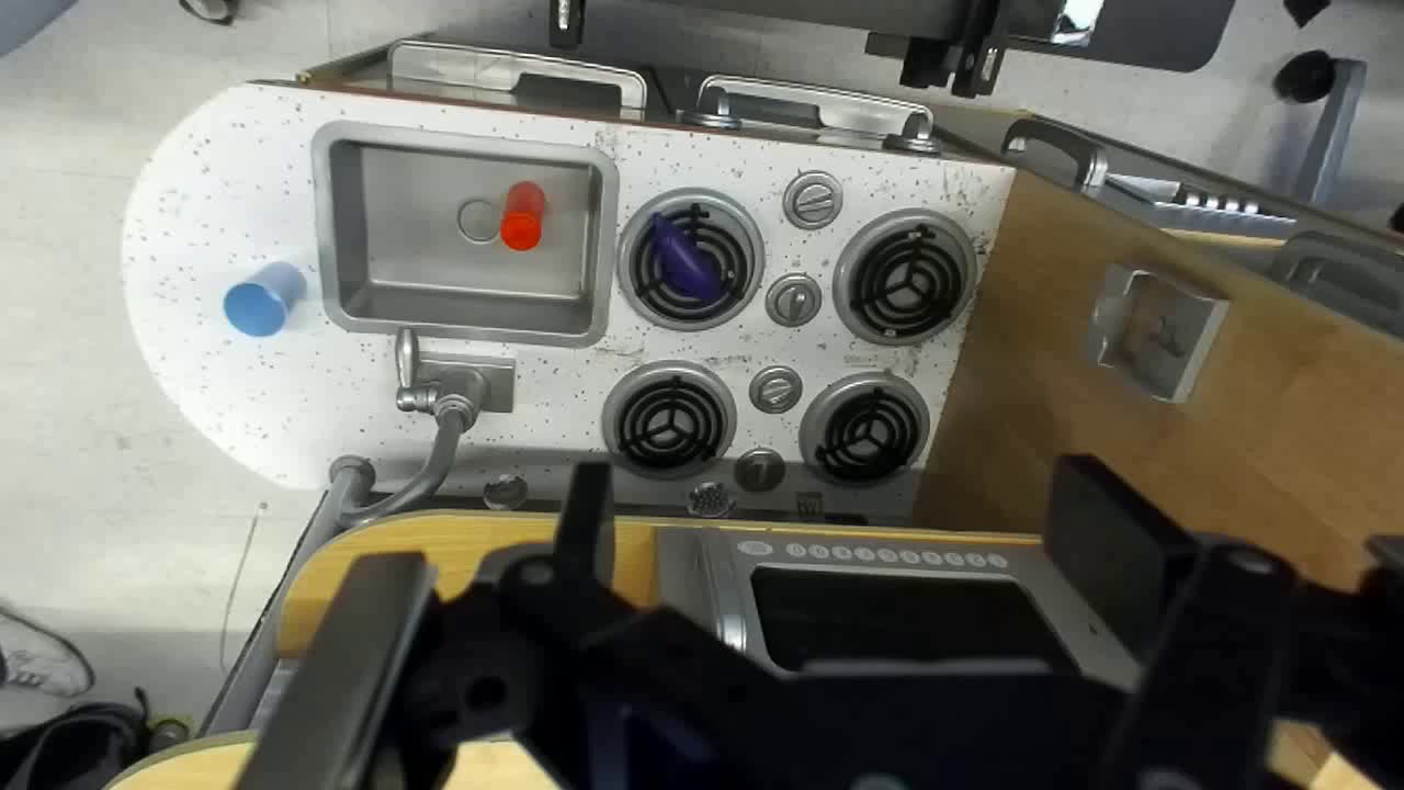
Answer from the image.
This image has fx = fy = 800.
Depth to the sink basin, please. Answer: 76.5 cm.
Please tell me how long the sink basin is. Answer: 24.7 cm.
need width of the sink basin Answer: 17.5 cm.
